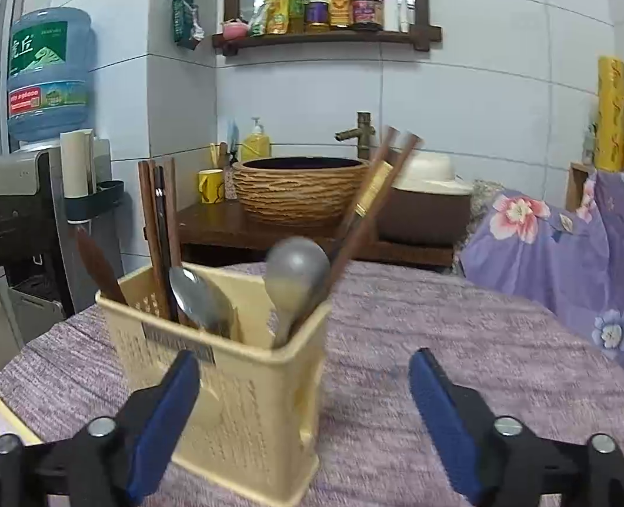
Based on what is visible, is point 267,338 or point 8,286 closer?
point 267,338

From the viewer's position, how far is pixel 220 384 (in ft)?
0.587

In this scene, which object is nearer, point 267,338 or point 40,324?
point 267,338

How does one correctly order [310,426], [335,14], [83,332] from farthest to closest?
1. [335,14]
2. [83,332]
3. [310,426]

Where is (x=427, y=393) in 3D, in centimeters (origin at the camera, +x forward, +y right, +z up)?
(9.8, 3.4, -4.1)

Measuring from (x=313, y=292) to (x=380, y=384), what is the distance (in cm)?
20.3

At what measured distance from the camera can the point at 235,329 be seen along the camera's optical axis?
0.238 metres

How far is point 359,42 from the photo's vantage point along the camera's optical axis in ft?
3.440

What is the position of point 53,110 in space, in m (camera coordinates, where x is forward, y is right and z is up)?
(0.727, -0.685, 0.385)

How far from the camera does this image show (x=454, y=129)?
1.079 meters

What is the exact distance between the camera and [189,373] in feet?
0.345

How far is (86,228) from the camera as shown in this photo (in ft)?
2.682

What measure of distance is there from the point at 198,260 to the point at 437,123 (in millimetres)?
863

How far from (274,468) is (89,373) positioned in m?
0.271

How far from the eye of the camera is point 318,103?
3.780 feet

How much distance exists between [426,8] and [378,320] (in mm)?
1030

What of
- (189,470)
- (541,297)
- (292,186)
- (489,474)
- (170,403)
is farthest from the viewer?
(292,186)

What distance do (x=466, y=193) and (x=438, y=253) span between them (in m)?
0.143

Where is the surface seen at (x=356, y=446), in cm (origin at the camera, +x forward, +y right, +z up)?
(27.5, 3.9, -16.4)

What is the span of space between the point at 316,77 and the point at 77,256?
3.082ft

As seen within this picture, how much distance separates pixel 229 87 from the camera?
1.195 meters

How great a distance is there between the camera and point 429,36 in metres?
0.949

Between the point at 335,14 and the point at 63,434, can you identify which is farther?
the point at 335,14
